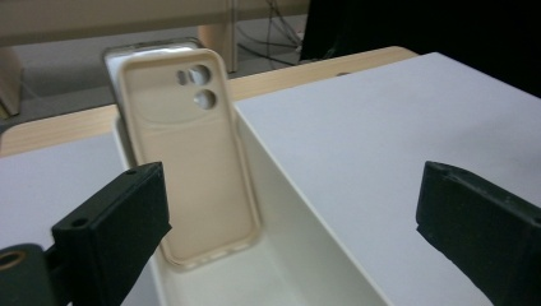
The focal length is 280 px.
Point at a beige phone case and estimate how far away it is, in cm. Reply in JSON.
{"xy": [186, 170], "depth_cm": 23.9}
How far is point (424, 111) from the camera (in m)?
0.442
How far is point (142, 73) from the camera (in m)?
0.217
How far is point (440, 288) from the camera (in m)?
0.236
